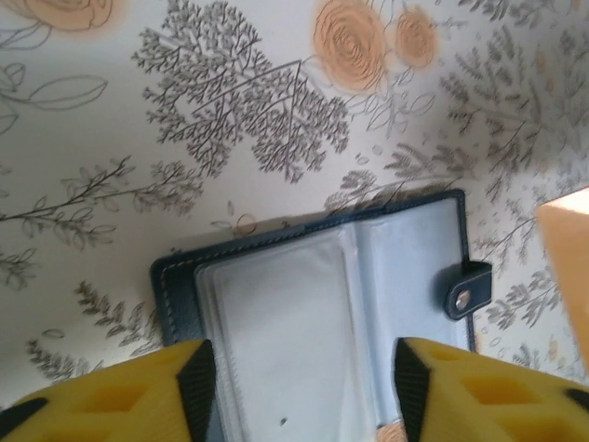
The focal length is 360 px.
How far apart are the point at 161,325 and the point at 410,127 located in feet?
0.461

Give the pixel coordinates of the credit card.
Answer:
(565,268)

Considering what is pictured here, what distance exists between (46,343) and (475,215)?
20.7 cm

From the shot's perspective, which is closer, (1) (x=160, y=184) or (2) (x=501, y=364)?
(2) (x=501, y=364)

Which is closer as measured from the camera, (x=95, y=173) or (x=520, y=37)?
(x=95, y=173)

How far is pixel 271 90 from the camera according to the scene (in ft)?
0.451

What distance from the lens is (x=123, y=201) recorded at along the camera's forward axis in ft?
0.371

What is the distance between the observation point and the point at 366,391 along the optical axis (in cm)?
16.8

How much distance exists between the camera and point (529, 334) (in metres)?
0.243

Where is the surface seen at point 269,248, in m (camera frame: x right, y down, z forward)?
(-0.009, 0.011, 0.137)

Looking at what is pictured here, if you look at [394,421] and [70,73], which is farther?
[394,421]

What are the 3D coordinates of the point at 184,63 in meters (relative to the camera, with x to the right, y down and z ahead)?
(-0.037, -0.053, 0.121)

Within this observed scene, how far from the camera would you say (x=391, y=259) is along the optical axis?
0.540ft

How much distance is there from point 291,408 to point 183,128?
0.117 meters

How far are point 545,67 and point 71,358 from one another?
0.306 metres

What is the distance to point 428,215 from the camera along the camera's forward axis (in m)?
0.174

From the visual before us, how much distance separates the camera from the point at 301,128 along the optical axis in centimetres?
14.5

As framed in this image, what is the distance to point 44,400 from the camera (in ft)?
0.206
